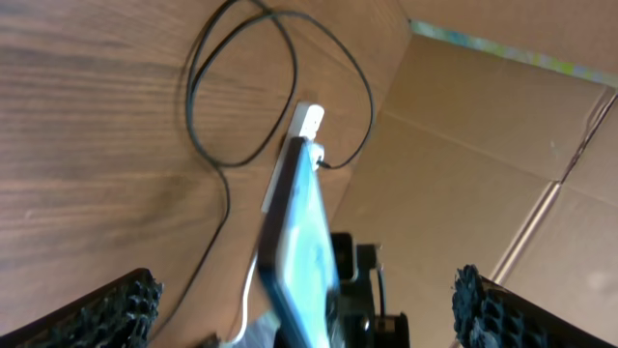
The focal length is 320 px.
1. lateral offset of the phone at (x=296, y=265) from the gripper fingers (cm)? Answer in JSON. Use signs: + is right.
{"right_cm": -0.4}
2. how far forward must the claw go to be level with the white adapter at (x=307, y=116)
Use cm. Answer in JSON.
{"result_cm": 42.0}
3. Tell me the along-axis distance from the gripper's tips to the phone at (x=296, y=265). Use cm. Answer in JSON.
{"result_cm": 2.0}
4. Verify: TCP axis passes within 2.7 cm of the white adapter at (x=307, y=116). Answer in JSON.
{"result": false}
